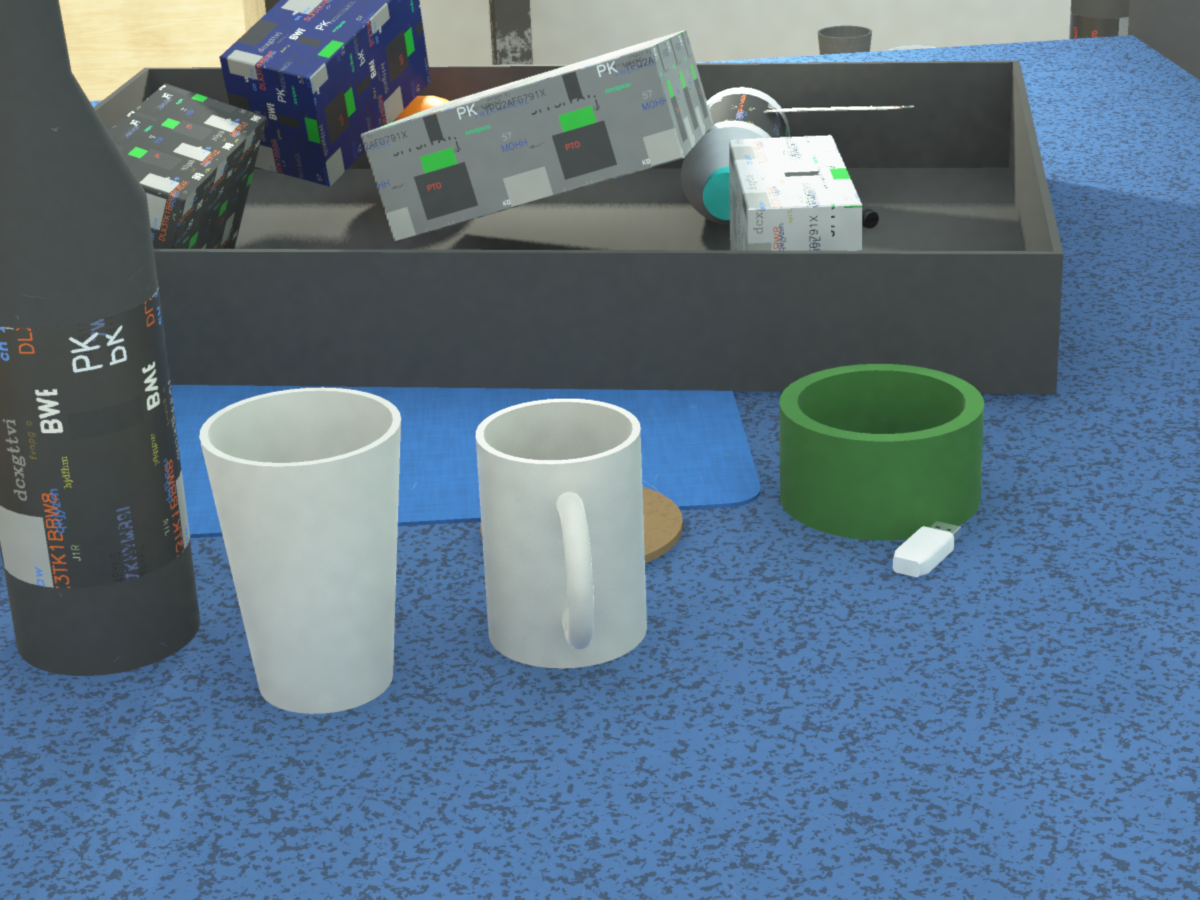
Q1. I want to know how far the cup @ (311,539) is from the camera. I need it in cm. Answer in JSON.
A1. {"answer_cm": 80.7}

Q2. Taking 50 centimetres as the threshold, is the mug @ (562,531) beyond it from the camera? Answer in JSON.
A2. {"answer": true}

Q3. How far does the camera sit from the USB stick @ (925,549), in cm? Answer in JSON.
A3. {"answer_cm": 93.4}

